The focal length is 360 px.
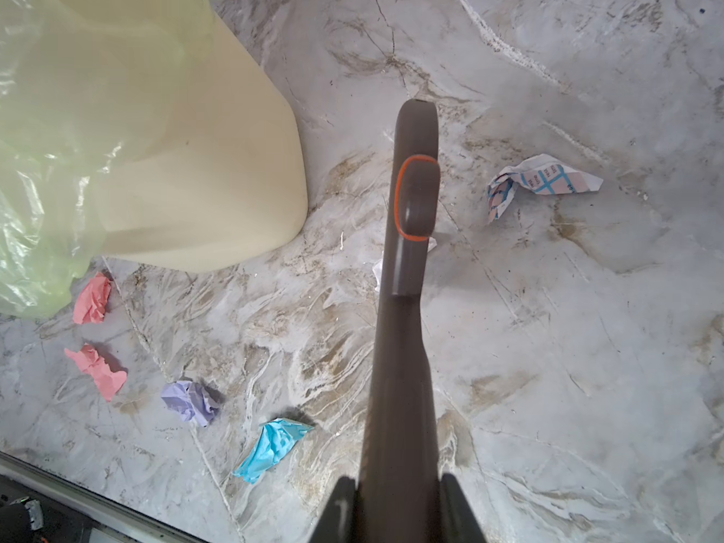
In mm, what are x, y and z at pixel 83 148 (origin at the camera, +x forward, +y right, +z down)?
(203, -141, -58)

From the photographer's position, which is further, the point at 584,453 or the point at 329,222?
the point at 329,222

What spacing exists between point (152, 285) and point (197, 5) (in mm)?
336

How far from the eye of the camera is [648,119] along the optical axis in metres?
0.29

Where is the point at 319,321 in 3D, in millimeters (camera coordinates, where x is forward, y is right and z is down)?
(380, -41, 49)

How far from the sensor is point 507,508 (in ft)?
0.91

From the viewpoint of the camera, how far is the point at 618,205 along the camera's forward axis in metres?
0.29

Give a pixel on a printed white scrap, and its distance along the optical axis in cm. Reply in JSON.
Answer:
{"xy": [540, 181], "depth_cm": 31.1}

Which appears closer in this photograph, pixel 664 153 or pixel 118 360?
pixel 664 153

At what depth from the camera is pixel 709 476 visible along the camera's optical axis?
22.8cm

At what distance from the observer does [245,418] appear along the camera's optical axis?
15.54 inches

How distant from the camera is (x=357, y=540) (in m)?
0.07

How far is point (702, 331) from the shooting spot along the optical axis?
0.807ft

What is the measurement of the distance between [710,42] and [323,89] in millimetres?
366

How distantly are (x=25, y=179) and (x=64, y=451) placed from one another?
1.461 ft

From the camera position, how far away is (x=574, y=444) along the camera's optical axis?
26.6 cm

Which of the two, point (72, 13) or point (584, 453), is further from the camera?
point (584, 453)

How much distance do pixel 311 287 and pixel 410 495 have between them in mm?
322
